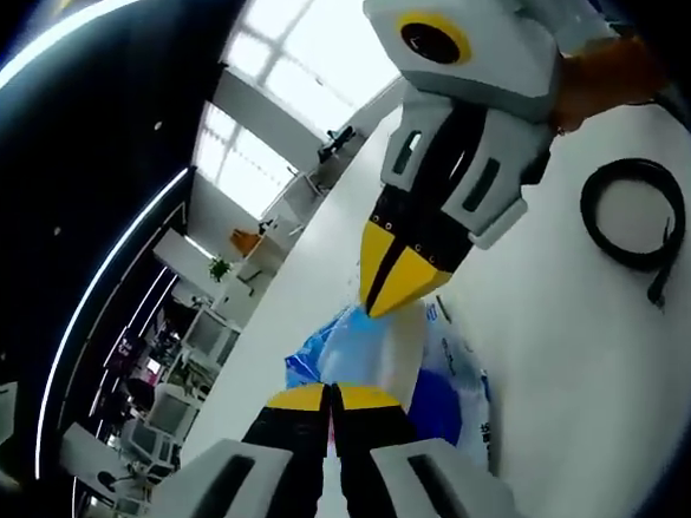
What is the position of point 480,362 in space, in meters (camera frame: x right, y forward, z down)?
(0.111, 0.170, 0.083)

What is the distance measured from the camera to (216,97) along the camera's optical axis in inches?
104.05

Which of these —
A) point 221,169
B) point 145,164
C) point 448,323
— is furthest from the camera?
point 221,169

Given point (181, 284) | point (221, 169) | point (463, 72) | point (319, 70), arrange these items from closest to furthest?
point (463, 72) → point (319, 70) → point (221, 169) → point (181, 284)

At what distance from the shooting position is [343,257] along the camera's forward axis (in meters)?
0.532

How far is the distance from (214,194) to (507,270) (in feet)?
17.840

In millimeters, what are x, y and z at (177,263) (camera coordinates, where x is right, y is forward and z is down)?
(-3895, 4879, 81)

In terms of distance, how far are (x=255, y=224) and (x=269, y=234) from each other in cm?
179.3

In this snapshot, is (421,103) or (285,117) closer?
(421,103)

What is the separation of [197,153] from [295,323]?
4.758 metres

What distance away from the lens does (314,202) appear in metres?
2.684

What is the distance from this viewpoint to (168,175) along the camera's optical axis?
347.6cm

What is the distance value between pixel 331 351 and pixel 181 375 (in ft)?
10.906

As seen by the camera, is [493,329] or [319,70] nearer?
[493,329]

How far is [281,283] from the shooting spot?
31.53 inches

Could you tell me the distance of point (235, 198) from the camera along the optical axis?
4487mm

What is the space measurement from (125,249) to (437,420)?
519.5 centimetres

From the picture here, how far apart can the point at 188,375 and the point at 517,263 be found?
11.111 ft

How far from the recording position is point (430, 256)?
4.35 inches

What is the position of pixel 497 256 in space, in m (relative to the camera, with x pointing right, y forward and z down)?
(0.156, 0.222, -0.004)

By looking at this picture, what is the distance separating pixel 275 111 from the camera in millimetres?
2596

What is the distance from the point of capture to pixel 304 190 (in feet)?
8.634

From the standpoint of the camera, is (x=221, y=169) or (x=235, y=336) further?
(x=221, y=169)
